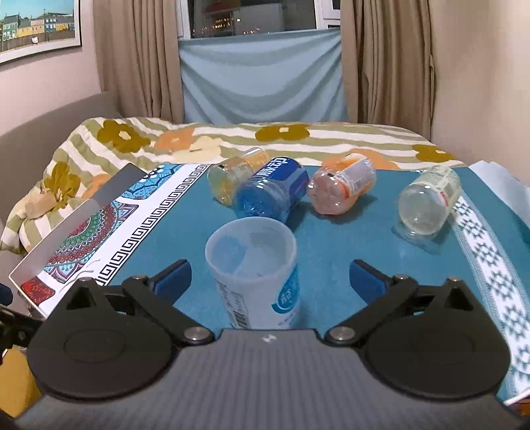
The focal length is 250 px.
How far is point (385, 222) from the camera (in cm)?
28.0
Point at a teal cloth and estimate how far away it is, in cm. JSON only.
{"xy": [330, 244], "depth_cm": 26.0}
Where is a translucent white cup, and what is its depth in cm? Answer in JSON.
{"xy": [251, 254], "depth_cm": 18.3}
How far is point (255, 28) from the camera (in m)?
1.337
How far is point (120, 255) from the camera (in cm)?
26.5
